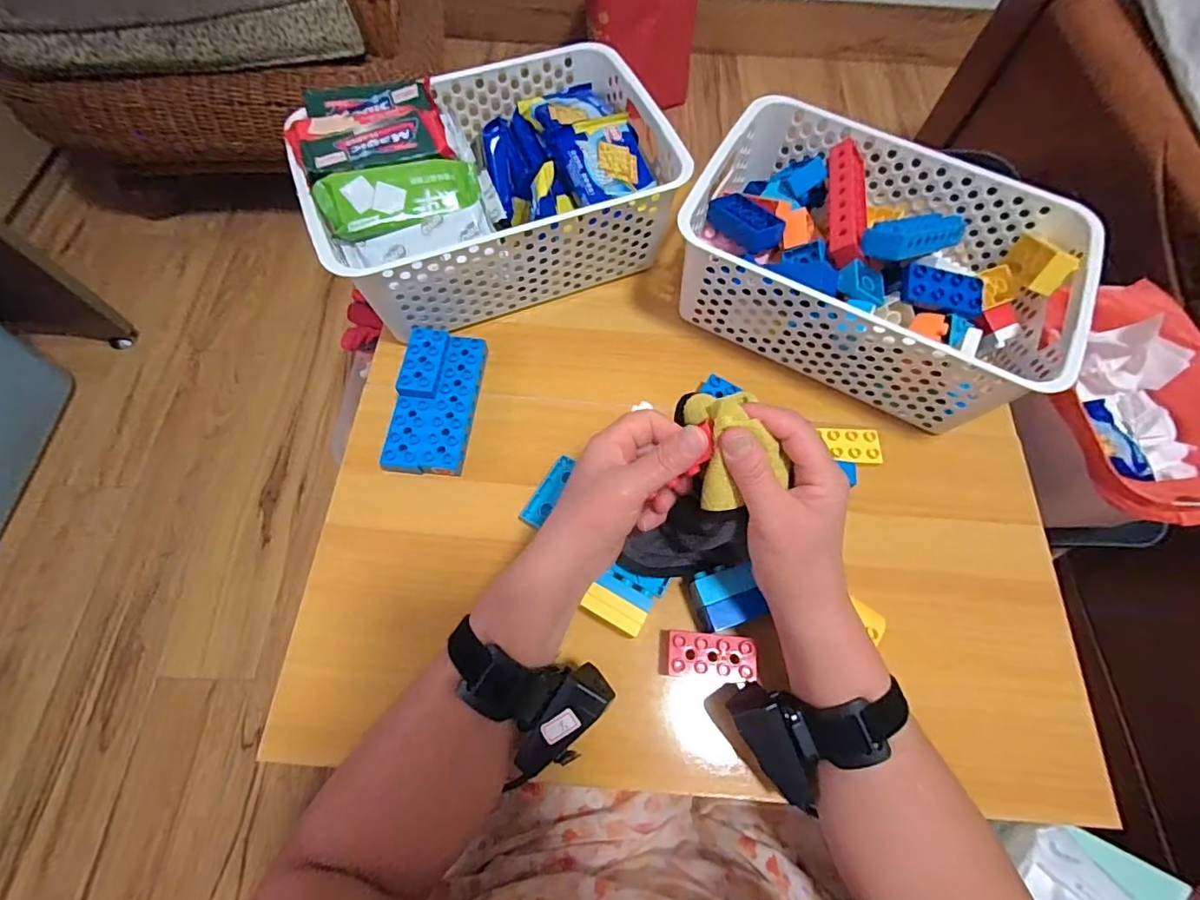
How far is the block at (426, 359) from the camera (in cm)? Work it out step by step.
Edges: (431, 328), (412, 397)
Real size ≈ 6.3 cm
Size in pixels = √((431 − 412)² + (397 − 328)²) = 72 px
Focal length ≈ 510 px
Distance from the camera = focal length × real size ÷ size in pixels = 510 × 6.3 ÷ 72 = 44.6 cm
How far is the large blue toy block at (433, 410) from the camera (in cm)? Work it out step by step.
Edges: (445, 331), (414, 473)
Real size ≈ 12.5 cm
Size in pixels = √((445 − 414)² + (473 − 331)²) = 145 px
Distance from the camera = focal length × real size ÷ size in pixels = 510 × 12.5 ÷ 145 = 44.0 cm
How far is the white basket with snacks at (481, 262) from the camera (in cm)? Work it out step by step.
Edges: (312, 247), (676, 130)
Real size ≈ 35.6 cm
Size in pixels = √((676 − 312)² + (247 − 130)²) = 382 px
Distance from the camera = focal length × real size ÷ size in pixels = 510 × 35.6 ÷ 382 = 47.5 cm
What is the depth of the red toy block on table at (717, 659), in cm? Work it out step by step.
Edges: (664, 653), (757, 660)
Real size ≈ 6.7 cm
Size in pixels = √((757 − 664)² + (660 − 653)²) = 93 px
Distance from the camera = focal length × real size ÷ size in pixels = 510 × 6.7 ÷ 93 = 36.7 cm
